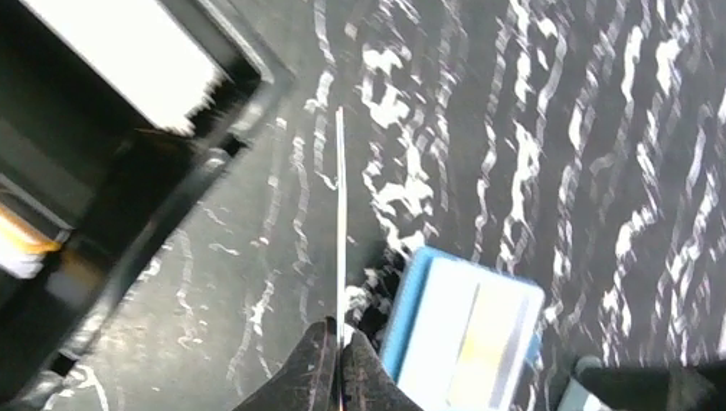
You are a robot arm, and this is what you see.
Q1. Looking at this photo, what's the depth of point (159, 180) in millimetres? Just the number.
A1. 217

Q2. Could you estimate how far point (195, 388) is from the camera in millimetres? Just the number.
A2. 301

Q3. What's the distance from my viewpoint to point (618, 330) in millimetres? Just the number.
A3. 548

Q4. Range to point (196, 296) in millimetres? Just the number.
A4. 296

